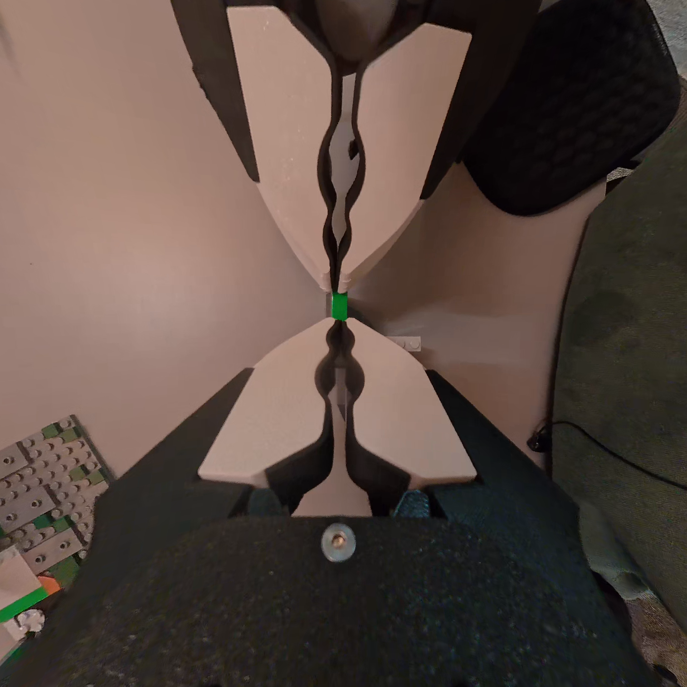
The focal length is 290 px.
Guess how far the spot at <87, 113> is from the lens.
A. 19.0 cm
B. 9.2 cm
Answer: A. 19.0 cm
I want the depth gap: how far behind the spot at <286, 623> is the spot at <354, 380>?
A. 1.4 cm
B. 3.6 cm
C. 2.2 cm
D. 5.8 cm
Answer: D. 5.8 cm
Work out whether the spot at <634, 181> or the spot at <677, 452> is the more distant one.
A. the spot at <677, 452>
B. the spot at <634, 181>
Answer: B. the spot at <634, 181>
Depth to the spot at <537, 135>, please.
A. 31.2 cm
B. 20.8 cm
C. 9.2 cm
D. 13.8 cm
Answer: B. 20.8 cm
depth from camera for the spot at <118, 414>
A. 19.5 cm
B. 30.4 cm
Answer: A. 19.5 cm
How distant is the spot at <87, 113> from the spot at <354, 380>?
A. 48.9 cm
B. 25.4 cm
C. 13.2 cm
D. 6.9 cm
Answer: B. 25.4 cm
